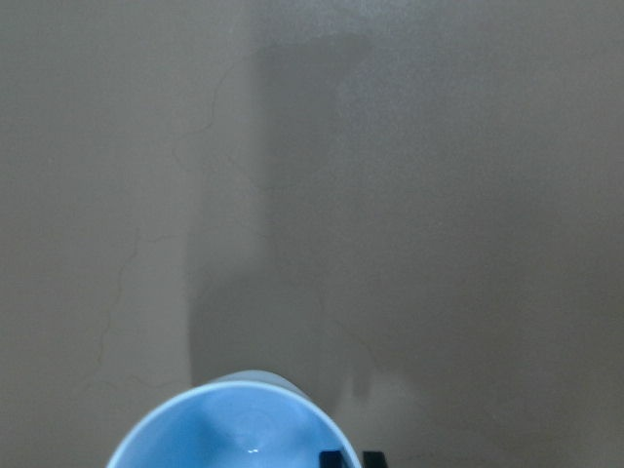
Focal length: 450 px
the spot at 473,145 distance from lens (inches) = 8.3
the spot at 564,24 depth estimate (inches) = 8.2
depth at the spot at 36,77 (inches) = 9.2
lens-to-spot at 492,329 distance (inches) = 8.1
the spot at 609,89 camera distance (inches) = 8.1
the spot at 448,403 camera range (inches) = 8.1
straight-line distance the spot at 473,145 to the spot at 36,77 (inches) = 8.8
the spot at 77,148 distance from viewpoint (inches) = 9.1
